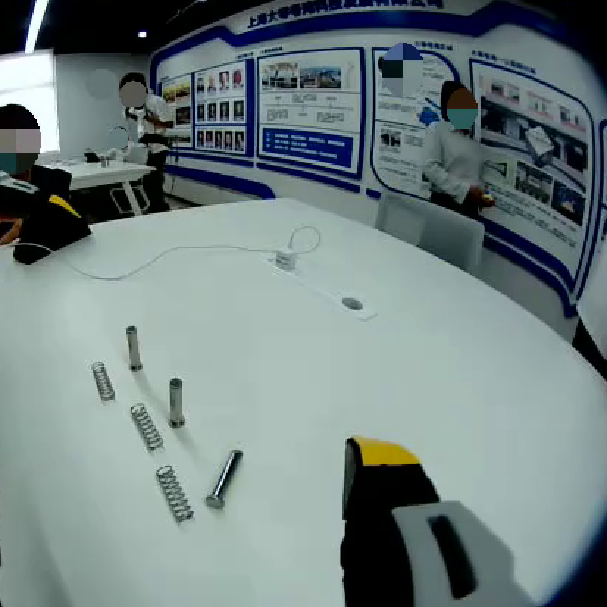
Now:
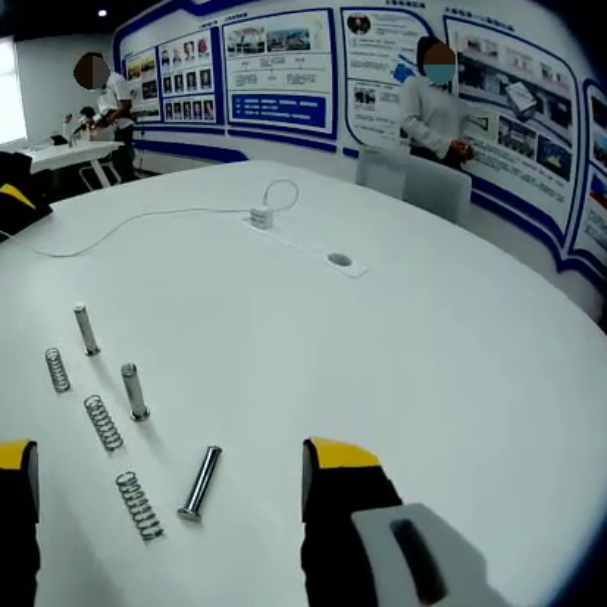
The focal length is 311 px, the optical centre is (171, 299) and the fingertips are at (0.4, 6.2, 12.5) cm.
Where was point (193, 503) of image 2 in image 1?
[217, 494]
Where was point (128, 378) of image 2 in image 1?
[174, 390]
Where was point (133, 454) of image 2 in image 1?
[170, 453]
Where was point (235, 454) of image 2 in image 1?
[254, 458]
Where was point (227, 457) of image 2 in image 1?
[246, 459]
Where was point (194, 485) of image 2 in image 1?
[219, 480]
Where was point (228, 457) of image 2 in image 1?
[247, 459]
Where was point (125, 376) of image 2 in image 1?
[172, 389]
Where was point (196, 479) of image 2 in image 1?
[220, 475]
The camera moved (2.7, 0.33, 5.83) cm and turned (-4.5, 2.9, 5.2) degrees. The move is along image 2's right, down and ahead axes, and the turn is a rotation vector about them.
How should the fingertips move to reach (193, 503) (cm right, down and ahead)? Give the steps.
Match in image 1: (217, 494)
Lens distortion: large, but it mostly cancels out here
Without the rotation = (217, 494) rotated by (4.5, -2.9, -5.2) degrees = (215, 456)
Parallax in y = 456 - 503 = -47 px
Pixels from centre = 456 - 299 = 157 px
Depth = (focal length · move down - pixels from centre · move ahead) / parallax = (311 · 0.33 - 157 · 5.83) / (-47) = (102.63 - 915.31) / (-47) = -812.68 / (-47) = 17.3 cm
Right of the camera ≈ 1.4 cm
Down from the camera ≈ 13.4 cm
Offset = (right, down, depth) - fingertips = (1.4, 13.4, 17.3) - (0.4, 6.2, 12.5) = (1.0, 7.2, 4.8) cm
If I closed now, would that point be between the fingertips? no
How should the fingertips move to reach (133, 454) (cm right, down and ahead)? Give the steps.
Match in image 1: (170, 453)
Lens distortion: too large to triangulate
Depth ≈ 21.5 cm
Right of the camera ≈ -2.9 cm
Down from the camera ≈ 11.8 cm
Offset = (right, down, depth) - fingertips = (-2.9, 11.8, 21.5) - (0.4, 6.2, 12.5) = (-3.3, 5.6, 9.0) cm
If I closed now, would that point be between the fingertips? no
